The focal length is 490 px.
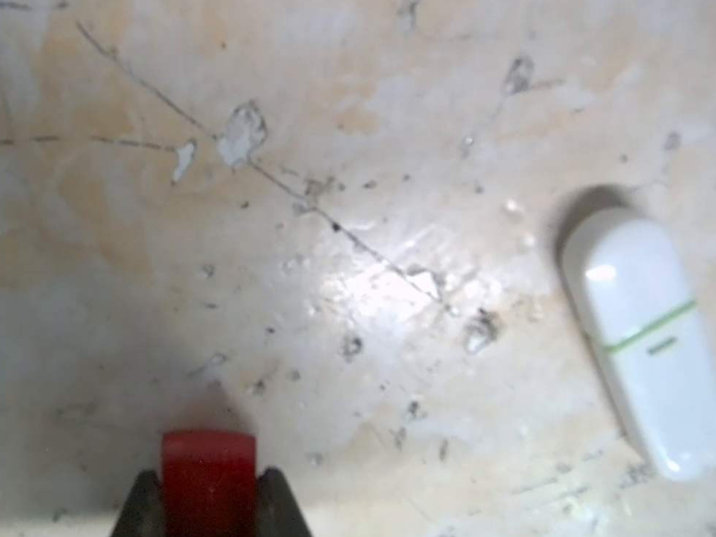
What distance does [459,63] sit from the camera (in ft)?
0.277

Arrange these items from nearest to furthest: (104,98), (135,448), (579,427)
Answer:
(104,98) → (135,448) → (579,427)

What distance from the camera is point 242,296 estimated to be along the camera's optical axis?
8.8 cm

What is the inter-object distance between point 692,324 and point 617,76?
4.5cm

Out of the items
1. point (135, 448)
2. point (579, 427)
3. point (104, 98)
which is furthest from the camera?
point (579, 427)

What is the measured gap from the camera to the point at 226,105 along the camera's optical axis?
0.247ft

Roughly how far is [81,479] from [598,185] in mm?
111

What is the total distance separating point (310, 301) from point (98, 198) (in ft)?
0.137

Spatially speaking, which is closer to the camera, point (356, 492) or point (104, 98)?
point (104, 98)

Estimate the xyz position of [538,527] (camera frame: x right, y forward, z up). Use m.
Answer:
(0.036, 0.129, -0.052)

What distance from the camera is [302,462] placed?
0.106 metres

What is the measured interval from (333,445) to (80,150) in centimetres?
7.3

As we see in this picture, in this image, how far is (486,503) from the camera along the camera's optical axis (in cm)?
12.2

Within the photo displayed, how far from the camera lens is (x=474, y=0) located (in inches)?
3.21

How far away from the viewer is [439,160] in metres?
0.090

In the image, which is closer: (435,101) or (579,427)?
(435,101)

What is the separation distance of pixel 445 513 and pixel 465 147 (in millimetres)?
75

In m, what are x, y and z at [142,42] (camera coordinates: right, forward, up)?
(-0.033, 0.068, 0.033)

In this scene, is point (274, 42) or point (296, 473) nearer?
point (274, 42)

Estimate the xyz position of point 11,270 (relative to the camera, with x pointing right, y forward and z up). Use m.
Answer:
(-0.060, 0.074, -0.001)

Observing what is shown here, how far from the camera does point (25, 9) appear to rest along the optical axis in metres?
0.061

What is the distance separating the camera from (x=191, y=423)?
0.312ft

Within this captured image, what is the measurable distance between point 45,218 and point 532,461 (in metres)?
0.108
